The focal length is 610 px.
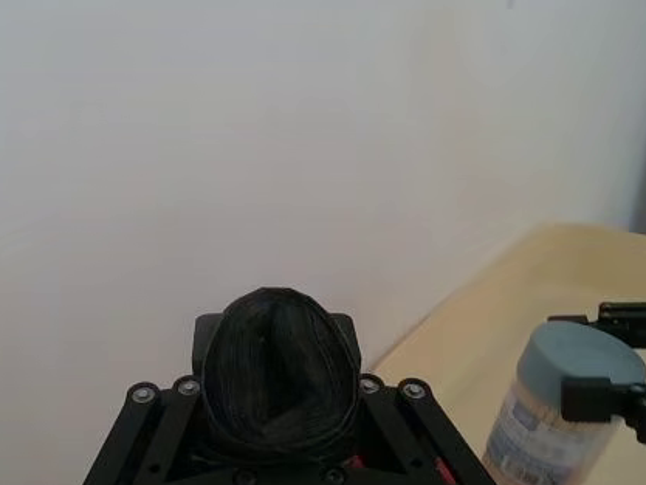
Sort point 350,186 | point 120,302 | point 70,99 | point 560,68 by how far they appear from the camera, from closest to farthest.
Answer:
point 70,99
point 120,302
point 350,186
point 560,68

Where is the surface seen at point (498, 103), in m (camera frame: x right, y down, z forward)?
(0.151, -0.121, 0.560)

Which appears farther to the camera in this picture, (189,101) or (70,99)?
(189,101)

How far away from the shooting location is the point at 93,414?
0.276 metres

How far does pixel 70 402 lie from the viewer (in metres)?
0.263

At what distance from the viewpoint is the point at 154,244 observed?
287mm

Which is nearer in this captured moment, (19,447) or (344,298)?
(19,447)

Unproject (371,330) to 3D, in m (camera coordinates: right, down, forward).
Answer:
(0.036, 0.068, 0.475)

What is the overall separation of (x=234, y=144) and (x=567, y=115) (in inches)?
19.01

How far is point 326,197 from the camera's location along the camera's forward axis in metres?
0.395

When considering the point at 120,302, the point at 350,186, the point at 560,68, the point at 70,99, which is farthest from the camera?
the point at 560,68

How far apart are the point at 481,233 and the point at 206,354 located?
47.9 cm

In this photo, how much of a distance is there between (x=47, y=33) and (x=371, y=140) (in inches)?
9.50

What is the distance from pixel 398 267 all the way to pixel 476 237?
13.2 centimetres

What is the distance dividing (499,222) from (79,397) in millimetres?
458

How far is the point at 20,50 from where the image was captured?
0.710ft

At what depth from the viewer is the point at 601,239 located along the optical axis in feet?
2.107

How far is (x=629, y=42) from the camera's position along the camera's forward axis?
2.523ft

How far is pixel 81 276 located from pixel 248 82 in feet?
0.442

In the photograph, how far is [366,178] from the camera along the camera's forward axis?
1.402 feet

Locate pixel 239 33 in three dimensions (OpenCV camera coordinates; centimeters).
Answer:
(-4.2, -10.4, 30.9)

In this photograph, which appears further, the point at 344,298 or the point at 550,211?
the point at 550,211

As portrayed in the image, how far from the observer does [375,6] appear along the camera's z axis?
1.310 feet
